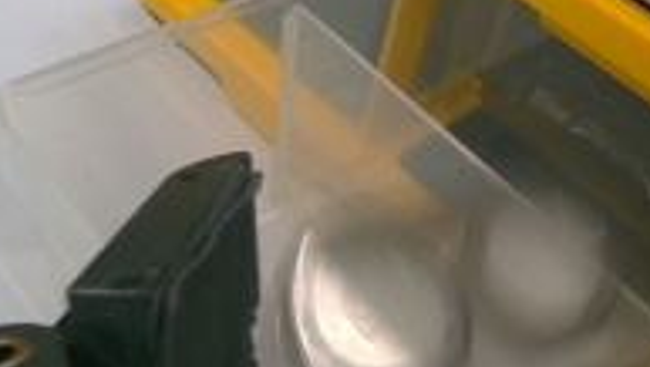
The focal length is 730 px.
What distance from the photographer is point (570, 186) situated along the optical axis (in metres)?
0.20

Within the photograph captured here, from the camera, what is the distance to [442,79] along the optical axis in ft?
0.69

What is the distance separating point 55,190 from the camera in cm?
12.6

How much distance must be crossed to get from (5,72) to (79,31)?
0.03 m

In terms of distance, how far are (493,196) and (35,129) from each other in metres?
0.09

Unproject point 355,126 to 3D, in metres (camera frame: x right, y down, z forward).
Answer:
(0.008, -0.014, 0.174)

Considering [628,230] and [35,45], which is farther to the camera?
[35,45]

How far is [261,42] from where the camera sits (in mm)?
174

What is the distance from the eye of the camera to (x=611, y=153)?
0.585 feet

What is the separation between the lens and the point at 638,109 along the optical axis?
0.17m

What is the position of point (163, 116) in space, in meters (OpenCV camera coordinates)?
(-0.035, -0.015, 0.169)

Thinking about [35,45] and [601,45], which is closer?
[601,45]

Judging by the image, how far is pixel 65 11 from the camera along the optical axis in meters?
0.31

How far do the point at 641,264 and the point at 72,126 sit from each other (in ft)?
0.47

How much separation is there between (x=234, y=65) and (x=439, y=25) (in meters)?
0.06

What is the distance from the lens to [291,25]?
172 millimetres

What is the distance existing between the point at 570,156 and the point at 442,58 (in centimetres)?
4.6

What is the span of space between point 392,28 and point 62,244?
116 mm

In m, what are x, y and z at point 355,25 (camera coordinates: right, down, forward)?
(0.008, -0.041, 0.191)

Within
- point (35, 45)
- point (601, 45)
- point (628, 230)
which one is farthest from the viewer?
point (35, 45)

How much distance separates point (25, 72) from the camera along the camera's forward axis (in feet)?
0.93

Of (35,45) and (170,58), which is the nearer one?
(170,58)

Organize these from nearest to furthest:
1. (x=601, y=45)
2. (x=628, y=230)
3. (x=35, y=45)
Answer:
(x=601, y=45) → (x=628, y=230) → (x=35, y=45)
